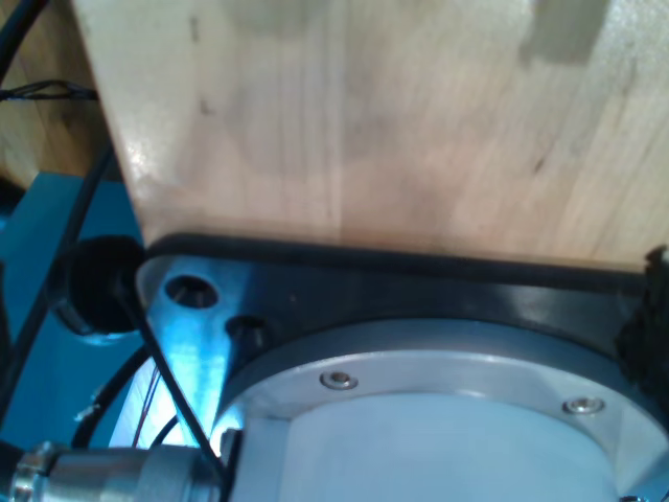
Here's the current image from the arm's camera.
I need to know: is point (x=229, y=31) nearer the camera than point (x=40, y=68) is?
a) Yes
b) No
a)
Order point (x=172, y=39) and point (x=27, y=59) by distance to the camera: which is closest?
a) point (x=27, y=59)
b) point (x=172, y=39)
b)
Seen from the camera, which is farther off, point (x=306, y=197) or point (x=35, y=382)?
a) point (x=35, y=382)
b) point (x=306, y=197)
a)
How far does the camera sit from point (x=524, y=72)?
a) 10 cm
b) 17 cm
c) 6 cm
a)
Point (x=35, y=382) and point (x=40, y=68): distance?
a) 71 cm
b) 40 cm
b)
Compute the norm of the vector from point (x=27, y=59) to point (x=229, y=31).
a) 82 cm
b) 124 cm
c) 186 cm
a)
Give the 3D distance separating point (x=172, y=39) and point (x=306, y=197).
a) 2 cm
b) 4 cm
b)
